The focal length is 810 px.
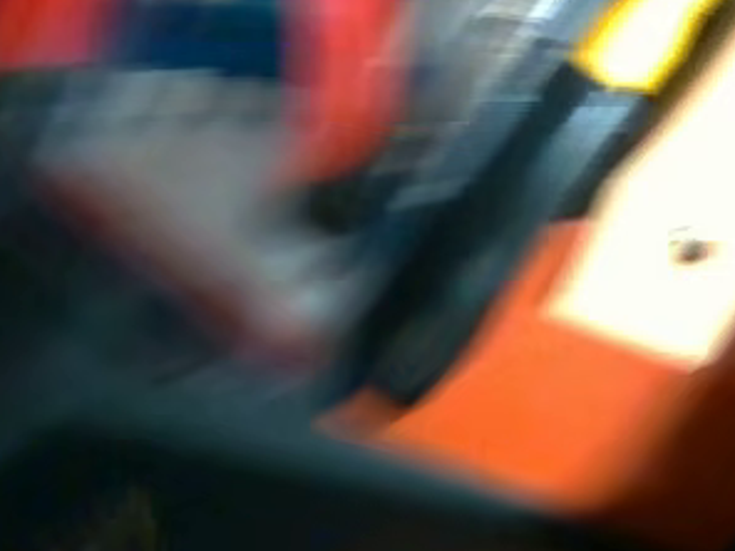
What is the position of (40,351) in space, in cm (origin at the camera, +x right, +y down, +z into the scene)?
(-7.3, 1.7, 19.4)

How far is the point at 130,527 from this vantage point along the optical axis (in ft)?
0.312

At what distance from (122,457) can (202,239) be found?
0.213 ft

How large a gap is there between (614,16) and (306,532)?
0.125 m

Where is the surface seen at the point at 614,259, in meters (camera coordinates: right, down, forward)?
(0.045, -0.003, 0.141)

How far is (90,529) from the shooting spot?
3.39 inches

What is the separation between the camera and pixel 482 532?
18.4 cm

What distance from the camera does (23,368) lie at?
0.197 meters

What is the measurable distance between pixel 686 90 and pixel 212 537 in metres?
0.132

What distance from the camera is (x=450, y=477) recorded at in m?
0.187

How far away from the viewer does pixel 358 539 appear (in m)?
0.180

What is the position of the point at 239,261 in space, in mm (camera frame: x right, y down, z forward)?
(-25, -3, 167)

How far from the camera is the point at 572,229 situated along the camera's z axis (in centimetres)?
14.1

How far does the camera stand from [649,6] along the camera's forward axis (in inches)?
4.97

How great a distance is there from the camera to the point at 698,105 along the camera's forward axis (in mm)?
127
